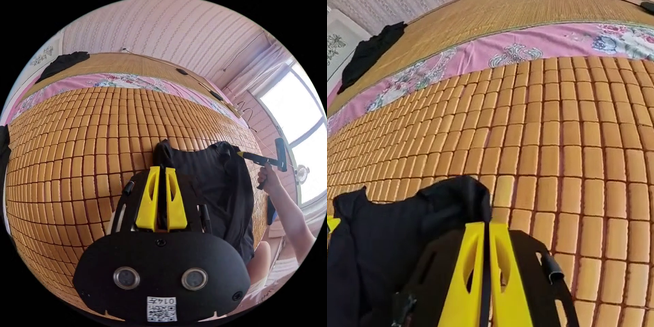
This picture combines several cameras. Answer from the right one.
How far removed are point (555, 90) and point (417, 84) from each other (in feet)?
1.126

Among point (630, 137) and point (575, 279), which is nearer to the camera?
point (575, 279)

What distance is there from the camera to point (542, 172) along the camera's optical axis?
208 millimetres

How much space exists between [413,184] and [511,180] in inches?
5.81

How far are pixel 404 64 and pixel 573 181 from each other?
66.0cm

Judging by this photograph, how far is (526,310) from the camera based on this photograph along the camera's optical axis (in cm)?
5.5

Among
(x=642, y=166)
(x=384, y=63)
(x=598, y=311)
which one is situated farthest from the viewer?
(x=384, y=63)

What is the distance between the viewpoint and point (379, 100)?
528 mm

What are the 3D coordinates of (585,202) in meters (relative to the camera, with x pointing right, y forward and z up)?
(0.092, 0.174, -0.033)

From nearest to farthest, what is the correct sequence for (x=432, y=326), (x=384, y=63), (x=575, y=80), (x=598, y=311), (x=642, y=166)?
(x=432, y=326), (x=598, y=311), (x=642, y=166), (x=575, y=80), (x=384, y=63)

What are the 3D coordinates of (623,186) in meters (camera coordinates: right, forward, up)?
(0.130, 0.168, -0.015)

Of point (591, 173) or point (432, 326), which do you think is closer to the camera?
point (432, 326)

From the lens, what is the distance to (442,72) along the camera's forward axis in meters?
0.432

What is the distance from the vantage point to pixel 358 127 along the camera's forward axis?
1.638ft

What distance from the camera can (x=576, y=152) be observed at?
0.206 m

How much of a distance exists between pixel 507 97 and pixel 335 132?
685 mm

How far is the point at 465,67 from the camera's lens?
0.402 meters

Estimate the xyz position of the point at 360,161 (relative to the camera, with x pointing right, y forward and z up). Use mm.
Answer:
(-296, 396, 22)

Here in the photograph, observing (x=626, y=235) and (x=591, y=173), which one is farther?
(x=591, y=173)

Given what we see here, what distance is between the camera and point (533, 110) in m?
0.261

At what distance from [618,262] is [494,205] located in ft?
0.451

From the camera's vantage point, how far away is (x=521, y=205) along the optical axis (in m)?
0.196

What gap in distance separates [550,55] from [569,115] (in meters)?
0.158
